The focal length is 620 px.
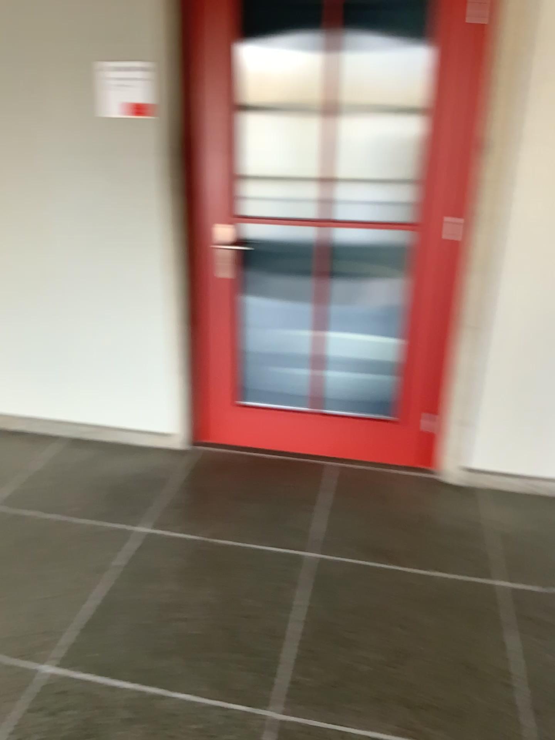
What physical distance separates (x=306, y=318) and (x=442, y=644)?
2.32 m

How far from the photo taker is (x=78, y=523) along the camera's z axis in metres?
2.44

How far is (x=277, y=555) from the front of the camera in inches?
90.3

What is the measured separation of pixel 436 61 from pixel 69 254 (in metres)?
1.75

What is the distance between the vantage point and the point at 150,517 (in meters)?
2.49

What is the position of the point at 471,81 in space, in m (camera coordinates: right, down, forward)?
(0.72, -1.07, 2.33)

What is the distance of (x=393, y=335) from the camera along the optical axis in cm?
372

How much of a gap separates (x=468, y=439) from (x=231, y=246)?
53.4 inches

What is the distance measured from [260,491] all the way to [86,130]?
1711mm

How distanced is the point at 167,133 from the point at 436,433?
1.75 meters

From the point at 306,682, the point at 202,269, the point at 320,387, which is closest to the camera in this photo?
the point at 306,682

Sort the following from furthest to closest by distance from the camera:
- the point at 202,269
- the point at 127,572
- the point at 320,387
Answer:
the point at 320,387, the point at 202,269, the point at 127,572

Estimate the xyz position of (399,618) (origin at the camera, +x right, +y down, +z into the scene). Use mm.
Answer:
(389, 812, 2014)

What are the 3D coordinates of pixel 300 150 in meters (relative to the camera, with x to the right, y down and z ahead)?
(0.09, -0.89, 2.55)

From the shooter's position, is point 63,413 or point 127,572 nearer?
point 127,572

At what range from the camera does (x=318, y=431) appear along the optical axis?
2.94 metres

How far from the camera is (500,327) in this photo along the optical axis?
254cm

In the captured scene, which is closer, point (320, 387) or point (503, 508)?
point (503, 508)

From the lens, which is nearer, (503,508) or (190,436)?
(503,508)

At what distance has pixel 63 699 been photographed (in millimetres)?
1696

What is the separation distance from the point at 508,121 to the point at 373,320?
1.62 metres

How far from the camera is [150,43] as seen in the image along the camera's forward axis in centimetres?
246

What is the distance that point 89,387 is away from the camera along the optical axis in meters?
3.09
